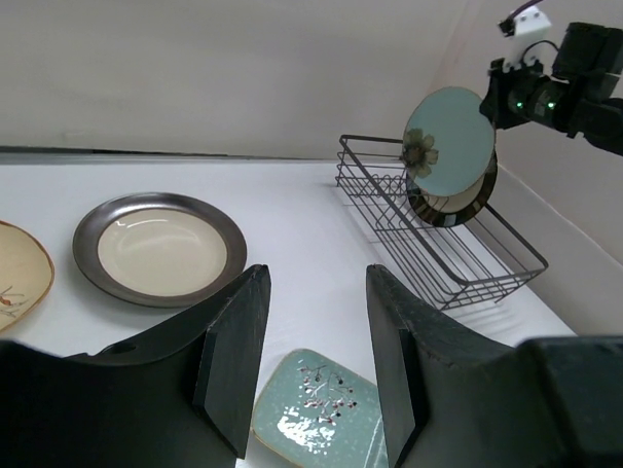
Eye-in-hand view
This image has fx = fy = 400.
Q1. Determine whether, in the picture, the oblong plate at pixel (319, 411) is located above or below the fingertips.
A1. below

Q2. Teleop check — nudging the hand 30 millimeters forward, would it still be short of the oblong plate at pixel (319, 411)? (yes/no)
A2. yes

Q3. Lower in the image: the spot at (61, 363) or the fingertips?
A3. the spot at (61, 363)

